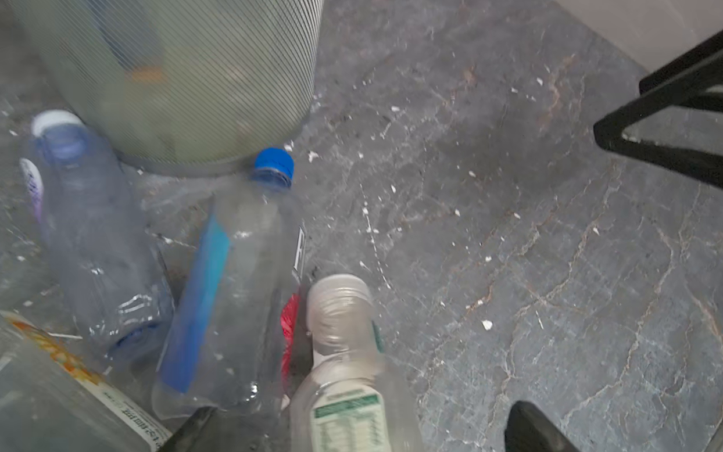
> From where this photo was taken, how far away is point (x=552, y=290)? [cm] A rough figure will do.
Around 33cm.
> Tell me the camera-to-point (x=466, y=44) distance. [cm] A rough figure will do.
Point (x=466, y=44) sits about 50cm away.
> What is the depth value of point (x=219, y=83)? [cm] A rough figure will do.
27cm, roughly.
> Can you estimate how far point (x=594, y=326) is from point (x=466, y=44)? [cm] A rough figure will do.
roughly 35cm
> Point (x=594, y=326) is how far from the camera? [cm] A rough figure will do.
Its depth is about 32cm.
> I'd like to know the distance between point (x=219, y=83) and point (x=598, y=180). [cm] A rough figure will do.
My estimate is 38cm.
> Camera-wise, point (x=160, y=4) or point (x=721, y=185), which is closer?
I'd say point (x=721, y=185).
